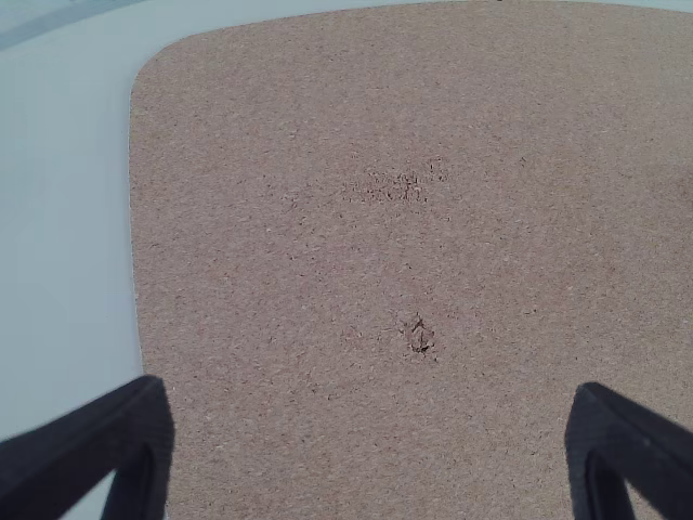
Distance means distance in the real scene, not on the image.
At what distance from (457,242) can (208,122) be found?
0.14 meters

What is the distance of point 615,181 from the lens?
11.27 inches

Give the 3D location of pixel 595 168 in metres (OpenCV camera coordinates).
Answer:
(0.115, -0.053, 0.288)

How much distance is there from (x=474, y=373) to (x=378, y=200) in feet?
0.29

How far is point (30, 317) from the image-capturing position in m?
0.24

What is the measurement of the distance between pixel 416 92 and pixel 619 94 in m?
0.12

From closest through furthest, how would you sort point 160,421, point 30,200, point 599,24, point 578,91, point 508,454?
point 160,421, point 508,454, point 30,200, point 578,91, point 599,24

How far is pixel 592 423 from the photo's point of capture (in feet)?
0.28

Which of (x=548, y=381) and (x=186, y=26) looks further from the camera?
(x=186, y=26)

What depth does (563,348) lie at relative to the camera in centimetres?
25.5

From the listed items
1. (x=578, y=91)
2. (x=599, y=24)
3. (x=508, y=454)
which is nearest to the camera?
(x=508, y=454)

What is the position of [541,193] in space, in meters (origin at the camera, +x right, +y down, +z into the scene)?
(0.082, -0.038, 0.279)

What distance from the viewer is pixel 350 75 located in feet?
0.97

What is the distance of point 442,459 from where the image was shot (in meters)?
0.24

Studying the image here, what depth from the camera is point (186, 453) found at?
229 millimetres

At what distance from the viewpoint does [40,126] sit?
0.28m

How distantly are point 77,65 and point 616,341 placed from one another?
33.1 centimetres

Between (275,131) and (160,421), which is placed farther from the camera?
(275,131)

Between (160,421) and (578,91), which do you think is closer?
(160,421)

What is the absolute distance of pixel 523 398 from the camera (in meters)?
0.25

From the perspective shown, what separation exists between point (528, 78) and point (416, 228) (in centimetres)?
11.4

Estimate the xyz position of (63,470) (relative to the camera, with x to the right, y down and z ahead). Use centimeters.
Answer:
(-3.8, 2.4, 6.0)

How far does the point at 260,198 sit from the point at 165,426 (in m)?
0.19
